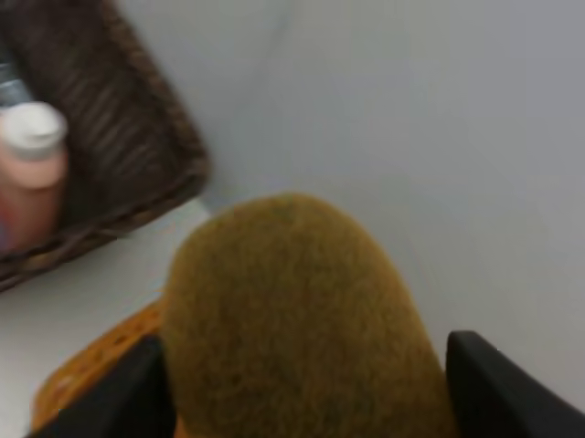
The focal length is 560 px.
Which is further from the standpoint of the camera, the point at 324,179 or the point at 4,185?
the point at 324,179

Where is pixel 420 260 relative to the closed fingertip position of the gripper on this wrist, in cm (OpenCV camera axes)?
(7.7, -0.4, 23.0)

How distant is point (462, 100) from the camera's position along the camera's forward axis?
28.6 cm

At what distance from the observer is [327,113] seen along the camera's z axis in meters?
0.347

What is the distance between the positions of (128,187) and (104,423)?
30.6 centimetres

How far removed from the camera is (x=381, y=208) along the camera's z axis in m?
0.352

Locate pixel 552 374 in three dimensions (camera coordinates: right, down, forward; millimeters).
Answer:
(148, 89, 324)

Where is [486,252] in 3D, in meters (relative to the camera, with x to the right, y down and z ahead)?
(0.108, 0.018, 0.317)

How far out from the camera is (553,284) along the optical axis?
0.299 meters

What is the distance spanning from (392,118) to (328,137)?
0.165 ft

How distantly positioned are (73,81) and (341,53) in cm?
19.5

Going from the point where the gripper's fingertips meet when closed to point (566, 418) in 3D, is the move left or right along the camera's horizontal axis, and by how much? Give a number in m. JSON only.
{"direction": "right", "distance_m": 0.037}

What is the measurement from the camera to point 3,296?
344 mm

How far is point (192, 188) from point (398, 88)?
0.134 m

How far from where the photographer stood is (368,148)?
13.32 inches

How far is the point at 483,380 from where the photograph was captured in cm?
10.1

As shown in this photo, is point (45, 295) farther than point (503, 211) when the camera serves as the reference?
Yes

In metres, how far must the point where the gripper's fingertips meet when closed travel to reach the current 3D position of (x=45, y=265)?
0.210

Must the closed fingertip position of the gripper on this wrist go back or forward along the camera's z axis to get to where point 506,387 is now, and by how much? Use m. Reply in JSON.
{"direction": "back", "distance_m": 0.027}

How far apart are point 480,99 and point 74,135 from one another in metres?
0.280

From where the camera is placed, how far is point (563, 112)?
0.844ft

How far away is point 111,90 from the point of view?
376 mm

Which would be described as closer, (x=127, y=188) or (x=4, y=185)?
(x=4, y=185)

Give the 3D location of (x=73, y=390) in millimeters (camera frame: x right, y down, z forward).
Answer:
(-100, 77, 255)

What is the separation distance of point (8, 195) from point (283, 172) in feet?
0.568
